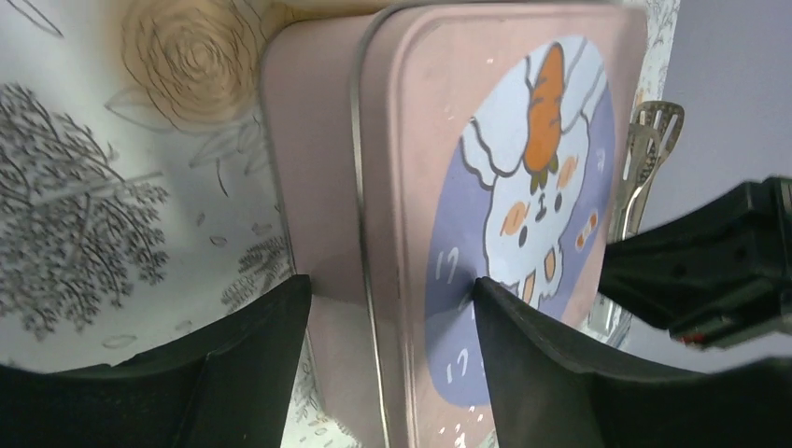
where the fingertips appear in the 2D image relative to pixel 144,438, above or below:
above
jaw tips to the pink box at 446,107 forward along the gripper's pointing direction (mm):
13
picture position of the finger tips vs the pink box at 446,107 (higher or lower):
lower
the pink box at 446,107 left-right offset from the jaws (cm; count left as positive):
-1.5
